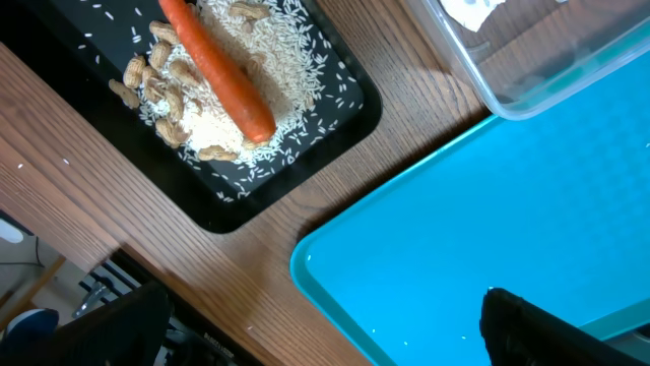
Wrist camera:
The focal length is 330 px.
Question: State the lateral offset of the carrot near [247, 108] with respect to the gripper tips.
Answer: Left by 5.8 cm

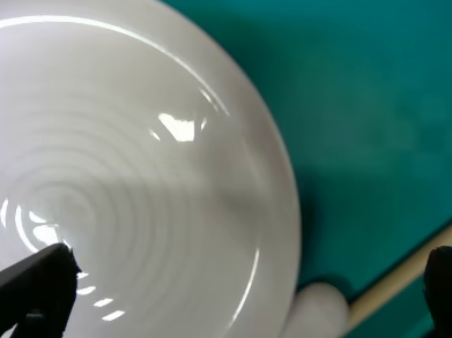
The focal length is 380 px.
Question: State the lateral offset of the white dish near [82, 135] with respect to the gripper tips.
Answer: Left by 6.7 cm

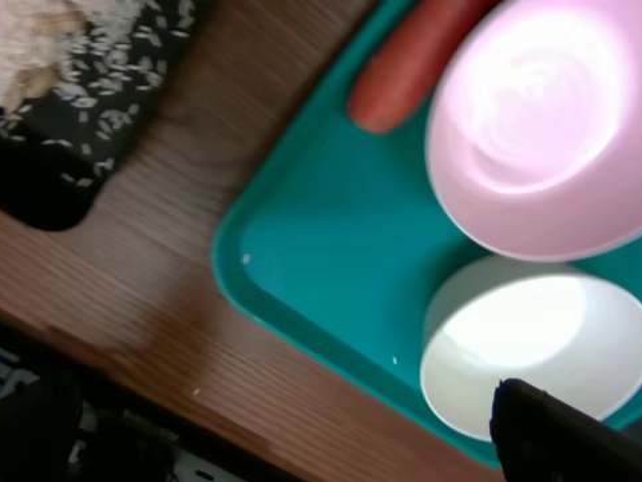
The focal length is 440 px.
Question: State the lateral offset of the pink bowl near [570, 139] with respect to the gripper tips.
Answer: Right by 14.2 cm

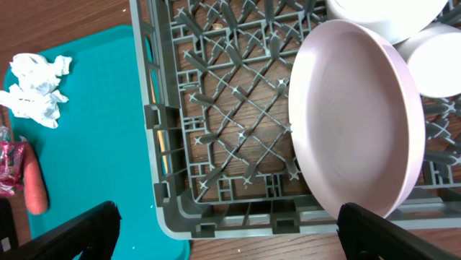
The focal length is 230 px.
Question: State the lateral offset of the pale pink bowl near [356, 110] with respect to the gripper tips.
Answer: Right by 11.7 cm

